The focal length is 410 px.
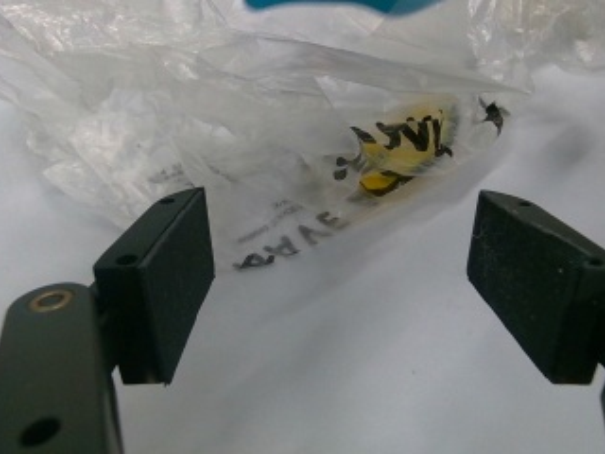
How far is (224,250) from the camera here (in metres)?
0.184

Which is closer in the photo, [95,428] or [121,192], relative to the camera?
[95,428]

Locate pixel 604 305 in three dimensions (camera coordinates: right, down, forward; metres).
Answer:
(0.055, 0.014, 0.073)

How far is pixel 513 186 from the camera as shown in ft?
0.760

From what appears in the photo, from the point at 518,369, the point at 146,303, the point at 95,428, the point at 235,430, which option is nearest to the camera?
the point at 95,428

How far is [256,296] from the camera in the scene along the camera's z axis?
0.174m

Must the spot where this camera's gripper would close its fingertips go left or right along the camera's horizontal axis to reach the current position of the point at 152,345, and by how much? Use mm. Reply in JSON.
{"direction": "left", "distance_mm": 36}

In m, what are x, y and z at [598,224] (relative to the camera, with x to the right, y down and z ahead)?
(0.164, -0.002, 0.221)

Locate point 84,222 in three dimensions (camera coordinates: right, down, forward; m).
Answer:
(-0.098, -0.002, 0.186)

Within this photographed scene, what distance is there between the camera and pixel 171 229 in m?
0.086

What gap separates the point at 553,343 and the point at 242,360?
110 millimetres

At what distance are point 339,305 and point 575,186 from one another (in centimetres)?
17.0

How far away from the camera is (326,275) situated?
18.3cm

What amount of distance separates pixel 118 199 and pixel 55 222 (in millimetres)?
28

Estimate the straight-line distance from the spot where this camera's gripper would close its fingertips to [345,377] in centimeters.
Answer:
8.0

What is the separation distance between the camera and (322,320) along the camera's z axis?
0.559 feet

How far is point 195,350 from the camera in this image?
157 millimetres

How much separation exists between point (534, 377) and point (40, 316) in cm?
17.5

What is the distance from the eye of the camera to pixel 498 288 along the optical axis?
9.6 cm

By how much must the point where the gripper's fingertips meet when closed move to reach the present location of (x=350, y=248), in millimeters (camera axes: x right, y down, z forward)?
(15, 15, 86)

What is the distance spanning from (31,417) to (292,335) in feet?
0.392

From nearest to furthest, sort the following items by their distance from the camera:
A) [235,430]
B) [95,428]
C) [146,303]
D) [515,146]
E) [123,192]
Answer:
[95,428] < [146,303] < [235,430] < [123,192] < [515,146]

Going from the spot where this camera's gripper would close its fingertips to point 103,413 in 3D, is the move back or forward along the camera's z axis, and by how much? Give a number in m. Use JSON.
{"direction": "back", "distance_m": 0.056}

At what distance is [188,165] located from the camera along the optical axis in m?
0.191

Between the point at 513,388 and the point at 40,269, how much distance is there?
0.198m

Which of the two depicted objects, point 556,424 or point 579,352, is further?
point 556,424

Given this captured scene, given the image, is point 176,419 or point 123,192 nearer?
point 176,419
